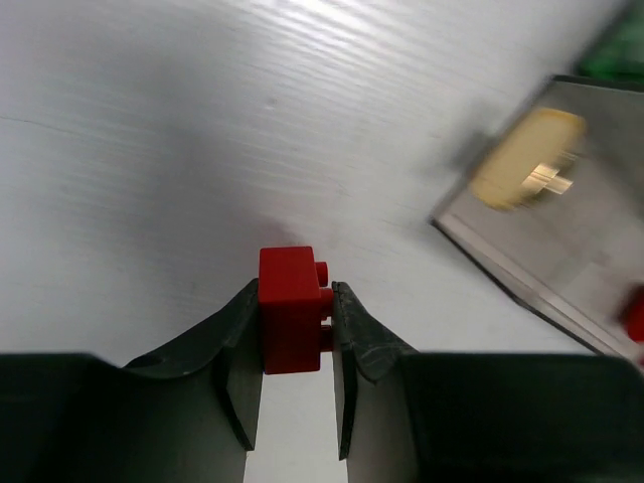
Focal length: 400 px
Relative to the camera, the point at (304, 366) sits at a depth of thirteen centimetres.
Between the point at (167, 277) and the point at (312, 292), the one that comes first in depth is the point at (312, 292).
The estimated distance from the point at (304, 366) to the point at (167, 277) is seven centimetres.
